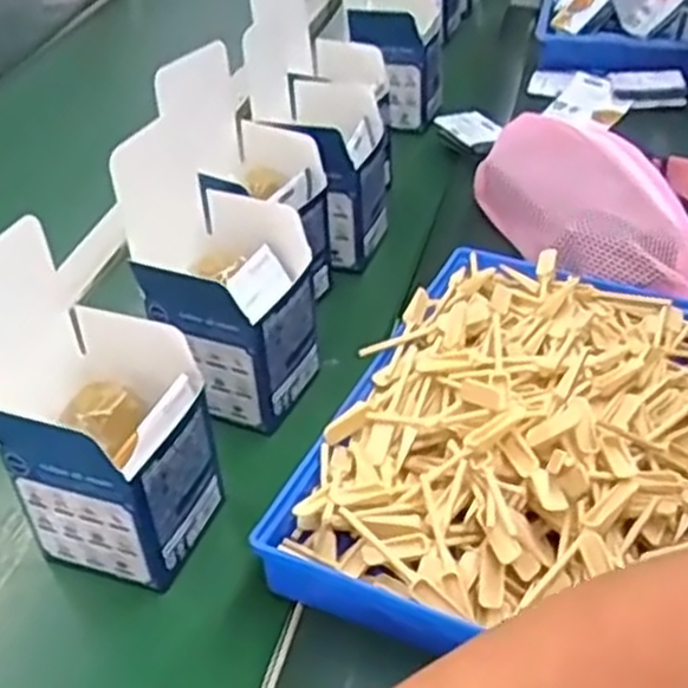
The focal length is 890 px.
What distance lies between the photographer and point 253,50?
2.243 feet

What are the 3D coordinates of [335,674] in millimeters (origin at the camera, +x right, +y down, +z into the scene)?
(-5, 172, 450)

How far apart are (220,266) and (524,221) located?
0.284 metres

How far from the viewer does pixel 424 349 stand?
0.575m

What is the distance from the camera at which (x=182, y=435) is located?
0.486 metres

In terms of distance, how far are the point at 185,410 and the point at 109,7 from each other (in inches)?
41.91

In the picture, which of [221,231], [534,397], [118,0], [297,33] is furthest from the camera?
[118,0]

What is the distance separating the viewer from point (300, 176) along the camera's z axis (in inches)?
26.47

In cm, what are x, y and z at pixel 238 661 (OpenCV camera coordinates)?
(-5.9, 17.6, 48.1)

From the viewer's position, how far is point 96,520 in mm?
472

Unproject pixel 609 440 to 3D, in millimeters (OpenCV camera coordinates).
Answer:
(144, 52, 474)

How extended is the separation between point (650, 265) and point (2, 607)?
1.582 feet

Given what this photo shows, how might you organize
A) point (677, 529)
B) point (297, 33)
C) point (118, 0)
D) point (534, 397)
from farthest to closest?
point (118, 0) > point (297, 33) > point (534, 397) > point (677, 529)

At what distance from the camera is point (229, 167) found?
0.709 meters

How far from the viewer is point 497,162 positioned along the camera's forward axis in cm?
77.5

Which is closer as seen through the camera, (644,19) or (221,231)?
(221,231)

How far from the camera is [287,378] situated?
598mm

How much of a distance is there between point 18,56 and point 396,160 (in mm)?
545

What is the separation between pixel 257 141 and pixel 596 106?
1.514ft

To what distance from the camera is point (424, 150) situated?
92.1cm

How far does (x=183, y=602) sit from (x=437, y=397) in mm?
197

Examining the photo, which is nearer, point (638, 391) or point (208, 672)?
point (208, 672)
